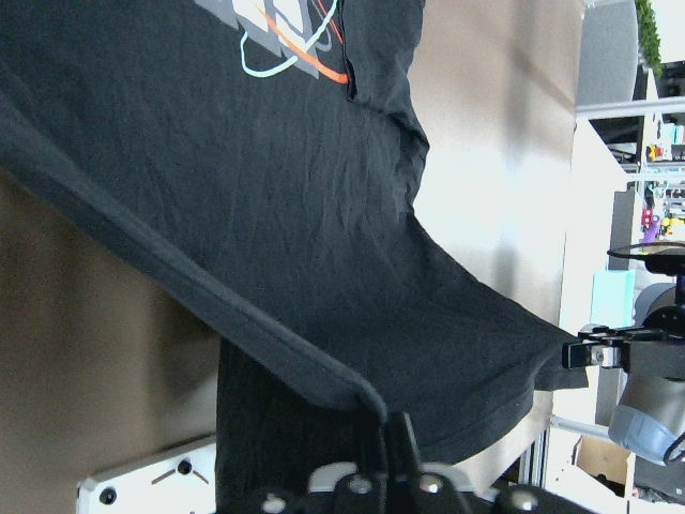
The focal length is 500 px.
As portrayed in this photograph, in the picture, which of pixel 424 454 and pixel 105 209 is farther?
pixel 424 454

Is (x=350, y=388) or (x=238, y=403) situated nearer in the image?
(x=350, y=388)

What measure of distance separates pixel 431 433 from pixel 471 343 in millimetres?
64

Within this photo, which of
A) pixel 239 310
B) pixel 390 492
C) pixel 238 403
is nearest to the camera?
pixel 390 492

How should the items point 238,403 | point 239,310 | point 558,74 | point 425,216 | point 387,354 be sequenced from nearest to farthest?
point 239,310 → point 238,403 → point 387,354 → point 425,216 → point 558,74

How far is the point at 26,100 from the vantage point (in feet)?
0.558

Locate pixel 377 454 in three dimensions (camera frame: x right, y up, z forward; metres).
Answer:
(0.008, -0.048, 0.122)

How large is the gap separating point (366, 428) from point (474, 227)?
0.610 m

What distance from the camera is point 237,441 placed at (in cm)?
16.9

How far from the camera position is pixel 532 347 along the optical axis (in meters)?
0.265

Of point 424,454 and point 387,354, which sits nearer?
point 424,454

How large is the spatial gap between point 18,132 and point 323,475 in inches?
5.34

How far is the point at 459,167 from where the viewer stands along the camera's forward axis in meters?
0.667

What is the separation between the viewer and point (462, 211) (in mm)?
680

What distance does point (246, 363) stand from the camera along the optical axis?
0.189m

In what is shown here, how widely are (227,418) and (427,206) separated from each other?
1.506 feet

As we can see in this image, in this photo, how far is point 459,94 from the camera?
0.660 m

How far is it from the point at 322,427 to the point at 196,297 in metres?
0.055

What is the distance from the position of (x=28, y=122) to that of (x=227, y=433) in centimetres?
12.6

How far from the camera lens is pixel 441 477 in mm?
106

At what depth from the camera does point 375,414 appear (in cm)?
14.3

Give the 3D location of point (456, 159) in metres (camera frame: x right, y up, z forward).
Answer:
(0.150, 0.133, 0.661)

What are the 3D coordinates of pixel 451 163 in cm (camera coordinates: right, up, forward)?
(14.0, 12.5, 64.7)
